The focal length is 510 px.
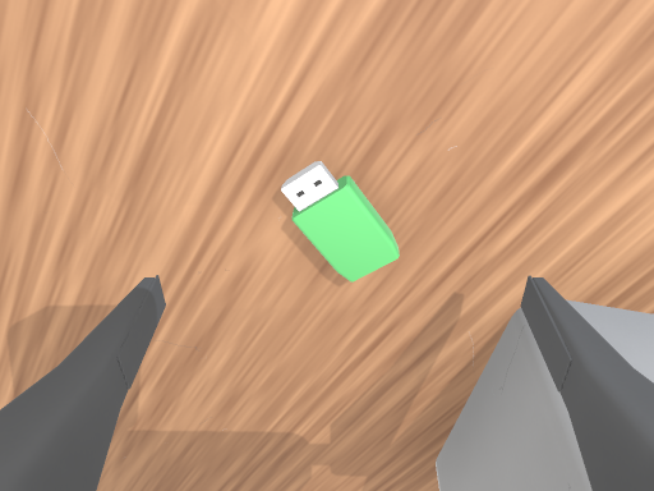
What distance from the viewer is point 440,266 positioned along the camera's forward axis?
0.167 m

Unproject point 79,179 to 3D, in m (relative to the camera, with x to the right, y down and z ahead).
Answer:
(-0.074, -0.020, 0.153)

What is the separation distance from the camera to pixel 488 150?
0.142m

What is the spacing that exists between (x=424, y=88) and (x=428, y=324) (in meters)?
0.085

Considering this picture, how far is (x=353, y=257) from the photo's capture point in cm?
15.6

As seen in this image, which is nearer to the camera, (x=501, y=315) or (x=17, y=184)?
(x=17, y=184)

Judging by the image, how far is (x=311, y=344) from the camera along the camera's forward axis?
7.47 inches

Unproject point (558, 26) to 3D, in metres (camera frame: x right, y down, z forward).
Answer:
(0.056, -0.053, 0.123)

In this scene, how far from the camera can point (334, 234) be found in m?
0.152

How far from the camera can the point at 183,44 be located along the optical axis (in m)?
0.129

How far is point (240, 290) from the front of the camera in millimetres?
176

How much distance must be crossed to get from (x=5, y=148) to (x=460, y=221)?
13.6 centimetres

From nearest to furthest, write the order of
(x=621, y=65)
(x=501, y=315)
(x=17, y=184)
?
(x=621, y=65) < (x=17, y=184) < (x=501, y=315)

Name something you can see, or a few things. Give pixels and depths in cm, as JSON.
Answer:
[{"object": "plug", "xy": [340, 221], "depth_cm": 14.9}]

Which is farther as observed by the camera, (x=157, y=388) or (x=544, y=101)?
(x=157, y=388)

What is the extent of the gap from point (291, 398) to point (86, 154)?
0.397 ft

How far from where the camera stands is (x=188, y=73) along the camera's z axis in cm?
13.3
